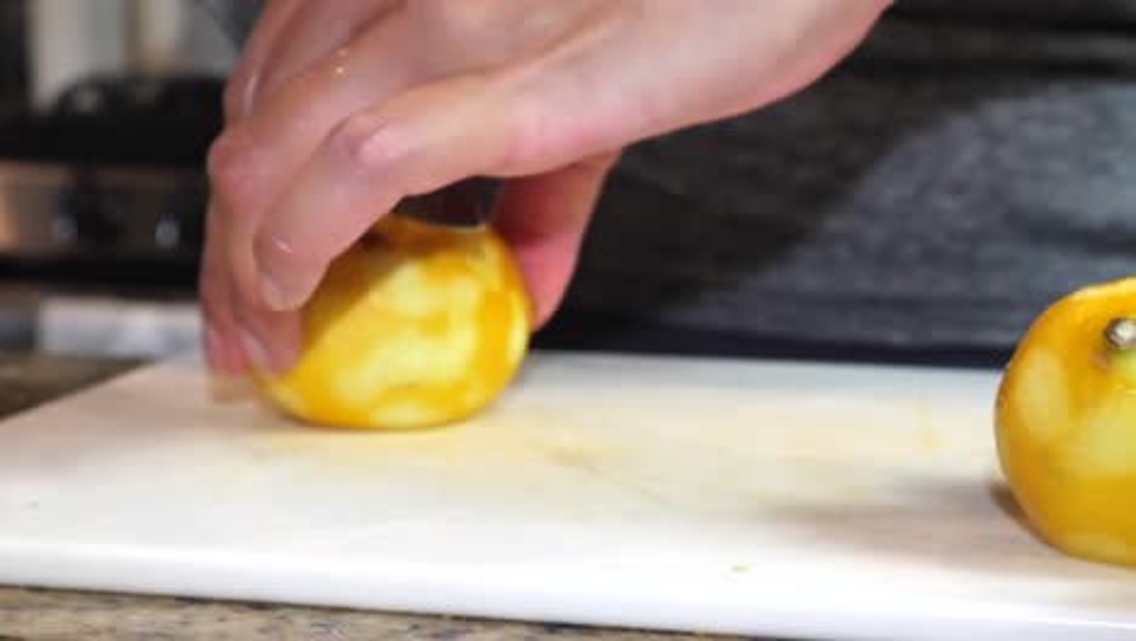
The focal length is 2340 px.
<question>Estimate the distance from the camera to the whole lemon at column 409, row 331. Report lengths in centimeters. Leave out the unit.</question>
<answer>55.4</answer>
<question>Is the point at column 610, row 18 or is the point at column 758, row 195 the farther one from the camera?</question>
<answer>point at column 758, row 195</answer>
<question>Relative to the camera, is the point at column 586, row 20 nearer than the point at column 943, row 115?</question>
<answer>Yes</answer>
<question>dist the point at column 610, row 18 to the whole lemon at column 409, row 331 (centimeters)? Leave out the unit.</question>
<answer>10.3</answer>
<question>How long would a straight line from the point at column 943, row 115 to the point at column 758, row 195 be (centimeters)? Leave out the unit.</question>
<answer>5.8</answer>
